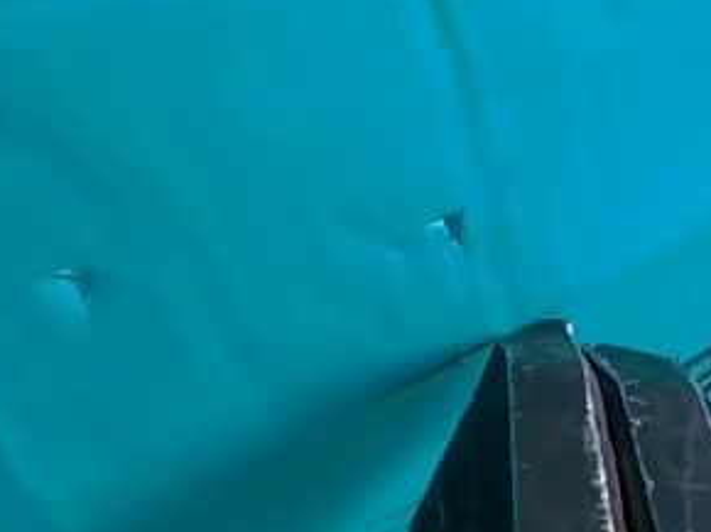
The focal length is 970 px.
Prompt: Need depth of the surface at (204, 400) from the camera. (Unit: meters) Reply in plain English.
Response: That's 0.088 metres.

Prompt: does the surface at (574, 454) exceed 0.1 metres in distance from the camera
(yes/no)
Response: no

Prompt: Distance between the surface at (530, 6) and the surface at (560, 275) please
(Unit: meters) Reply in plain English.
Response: Approximately 0.029 metres.

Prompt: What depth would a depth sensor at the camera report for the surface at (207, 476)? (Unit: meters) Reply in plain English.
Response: Estimated at 0.092 metres.

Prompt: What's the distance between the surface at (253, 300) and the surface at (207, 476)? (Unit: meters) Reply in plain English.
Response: Somewhere around 0.019 metres.

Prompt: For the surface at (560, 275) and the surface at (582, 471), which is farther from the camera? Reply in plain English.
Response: The surface at (560, 275) sits farther back.

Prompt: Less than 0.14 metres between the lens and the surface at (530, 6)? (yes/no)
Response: yes

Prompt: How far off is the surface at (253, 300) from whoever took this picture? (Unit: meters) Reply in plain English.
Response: The depth is 0.085 metres.

